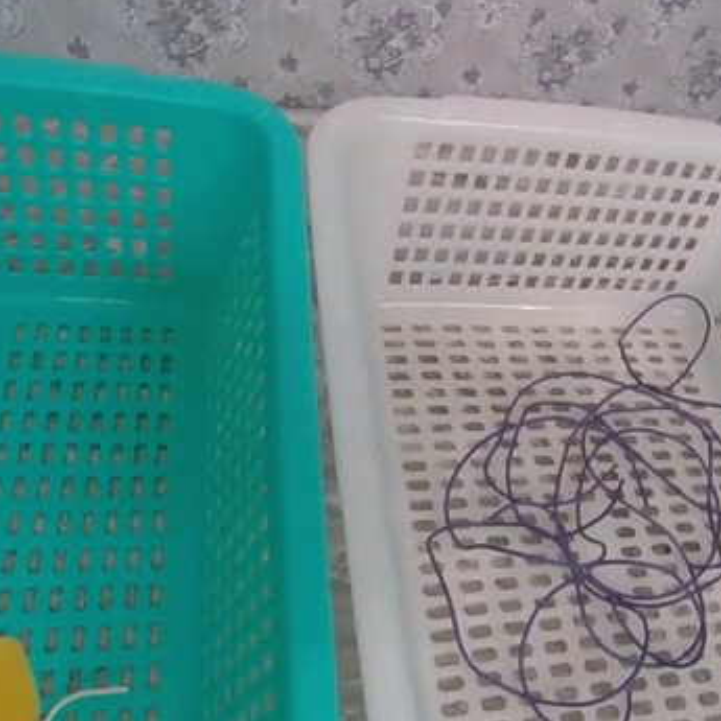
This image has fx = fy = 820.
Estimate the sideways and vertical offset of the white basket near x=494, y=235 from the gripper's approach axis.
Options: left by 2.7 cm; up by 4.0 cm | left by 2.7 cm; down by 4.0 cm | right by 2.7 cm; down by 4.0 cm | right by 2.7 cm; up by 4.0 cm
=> right by 2.7 cm; down by 4.0 cm
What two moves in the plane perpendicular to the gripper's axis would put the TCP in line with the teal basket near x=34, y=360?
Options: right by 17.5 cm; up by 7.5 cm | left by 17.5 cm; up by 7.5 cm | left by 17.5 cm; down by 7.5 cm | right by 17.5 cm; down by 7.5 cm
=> left by 17.5 cm; down by 7.5 cm
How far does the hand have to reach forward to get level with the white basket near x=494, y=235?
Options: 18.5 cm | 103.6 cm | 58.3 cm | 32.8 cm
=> 32.8 cm
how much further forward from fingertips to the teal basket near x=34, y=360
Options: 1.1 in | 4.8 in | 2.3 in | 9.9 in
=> 9.9 in
